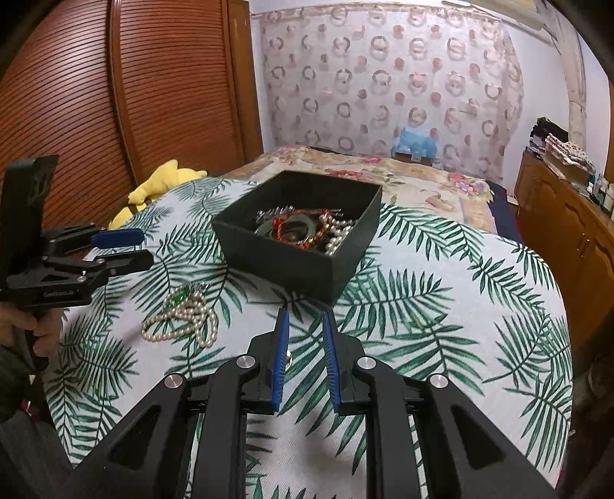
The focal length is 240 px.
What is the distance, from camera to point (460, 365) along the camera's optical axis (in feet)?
0.451

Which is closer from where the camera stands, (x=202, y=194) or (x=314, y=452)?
(x=314, y=452)

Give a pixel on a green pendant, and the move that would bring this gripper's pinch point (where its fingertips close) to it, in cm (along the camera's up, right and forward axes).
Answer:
[182, 298], offset (-0.2, -12.3, 8.0)

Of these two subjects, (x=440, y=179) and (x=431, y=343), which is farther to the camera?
(x=440, y=179)

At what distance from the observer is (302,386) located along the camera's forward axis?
145 mm

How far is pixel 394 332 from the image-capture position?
6.64 inches

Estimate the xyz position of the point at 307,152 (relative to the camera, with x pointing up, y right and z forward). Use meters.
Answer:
(0.666, 0.008, 1.376)

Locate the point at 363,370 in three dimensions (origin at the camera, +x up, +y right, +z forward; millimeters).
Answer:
(-38, 20, 73)

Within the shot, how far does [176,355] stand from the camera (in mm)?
166

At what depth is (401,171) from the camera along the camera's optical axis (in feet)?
3.759

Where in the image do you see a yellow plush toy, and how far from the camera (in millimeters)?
(161, 184), 633 millimeters

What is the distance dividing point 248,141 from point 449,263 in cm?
151.5

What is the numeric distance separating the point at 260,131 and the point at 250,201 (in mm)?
2319

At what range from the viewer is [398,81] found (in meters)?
1.394

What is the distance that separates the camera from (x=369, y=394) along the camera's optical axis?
0.218 ft

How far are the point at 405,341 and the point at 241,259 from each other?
161 mm

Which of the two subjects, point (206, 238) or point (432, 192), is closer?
point (206, 238)

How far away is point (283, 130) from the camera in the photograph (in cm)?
210.7

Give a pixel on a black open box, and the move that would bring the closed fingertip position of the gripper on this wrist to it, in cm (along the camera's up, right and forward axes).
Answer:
(292,265), offset (3.2, -1.2, 5.3)

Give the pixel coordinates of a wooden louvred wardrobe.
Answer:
(96, 96)

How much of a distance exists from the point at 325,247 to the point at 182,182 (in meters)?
0.676
